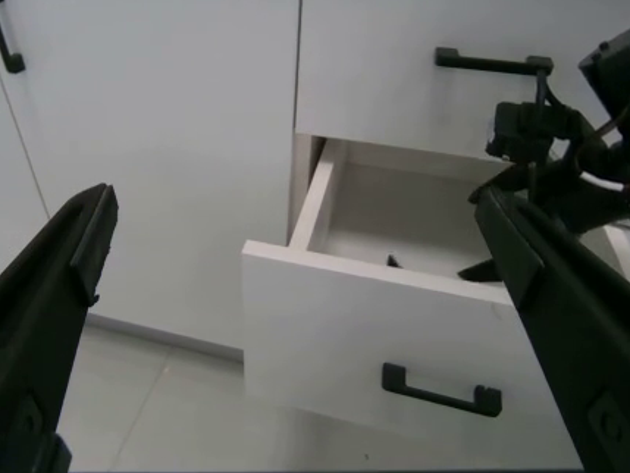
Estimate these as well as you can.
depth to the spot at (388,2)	454 millimetres.
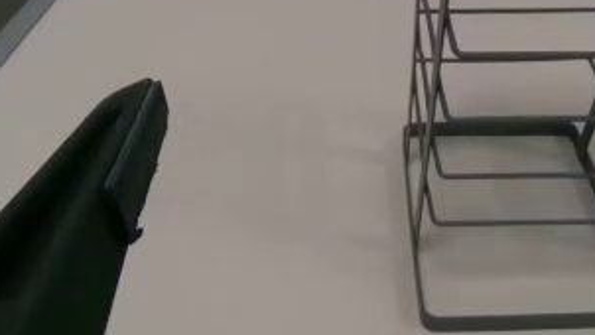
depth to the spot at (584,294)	321 millimetres.
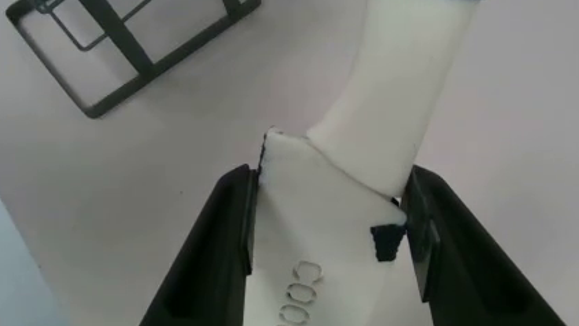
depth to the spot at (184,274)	84 millimetres.
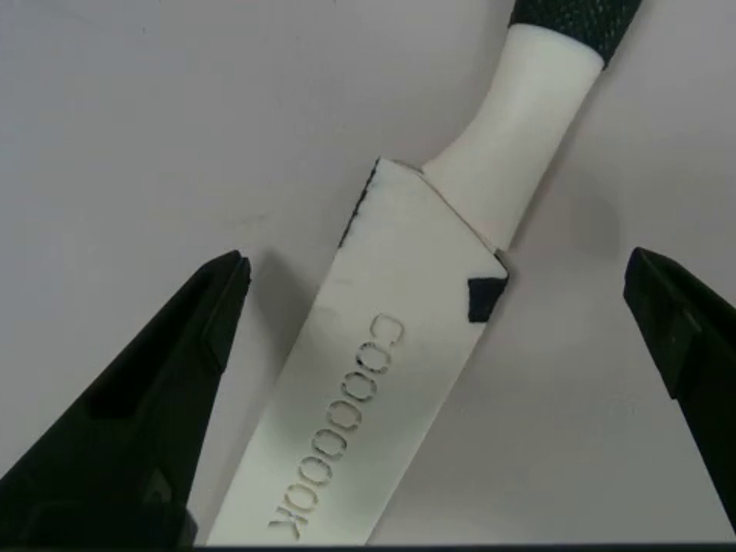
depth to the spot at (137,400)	85 millimetres.
